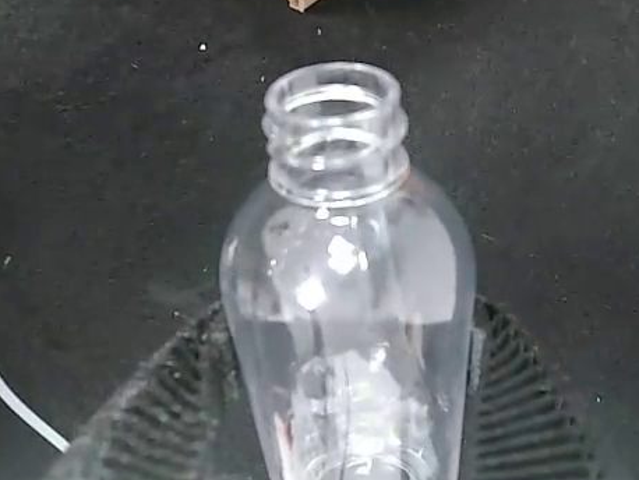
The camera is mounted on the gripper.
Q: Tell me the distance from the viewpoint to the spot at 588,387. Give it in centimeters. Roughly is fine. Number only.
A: 22
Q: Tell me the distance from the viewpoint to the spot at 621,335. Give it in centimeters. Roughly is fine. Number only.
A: 22
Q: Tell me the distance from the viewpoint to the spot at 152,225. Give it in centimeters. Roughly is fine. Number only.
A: 21
